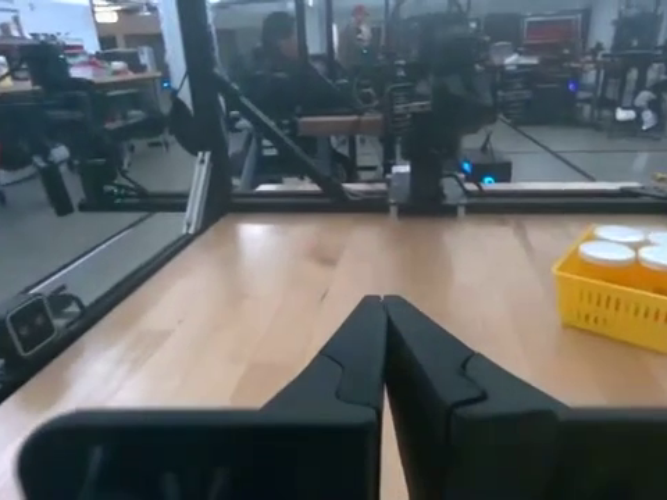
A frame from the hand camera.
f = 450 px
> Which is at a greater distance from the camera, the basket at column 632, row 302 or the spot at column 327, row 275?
Farther: the spot at column 327, row 275
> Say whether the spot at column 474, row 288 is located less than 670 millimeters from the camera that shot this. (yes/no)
yes
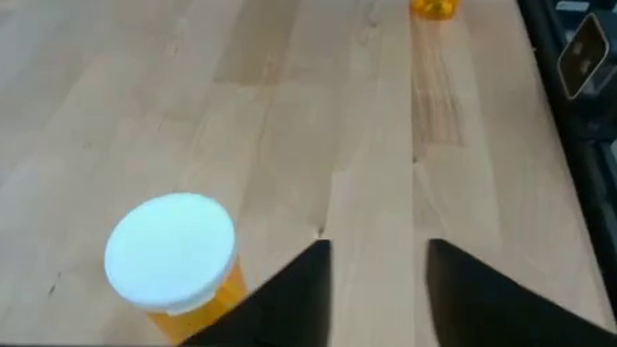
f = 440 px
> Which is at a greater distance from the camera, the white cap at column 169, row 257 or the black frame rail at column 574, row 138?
Farther: the black frame rail
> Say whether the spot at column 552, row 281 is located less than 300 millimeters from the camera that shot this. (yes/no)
yes
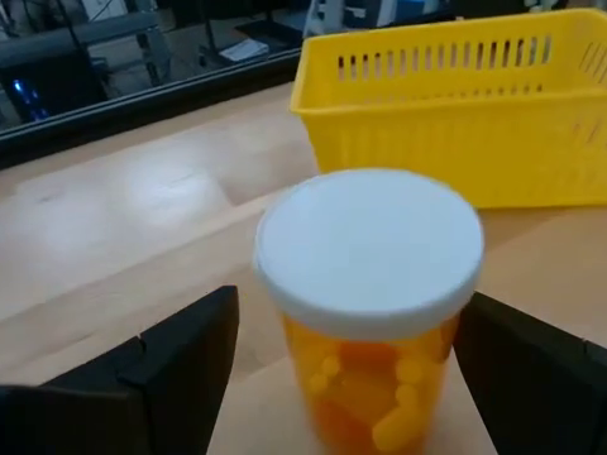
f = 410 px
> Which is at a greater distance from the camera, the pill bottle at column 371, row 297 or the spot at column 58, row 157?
Farther: the spot at column 58, row 157
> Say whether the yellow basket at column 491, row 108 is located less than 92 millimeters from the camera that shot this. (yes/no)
no
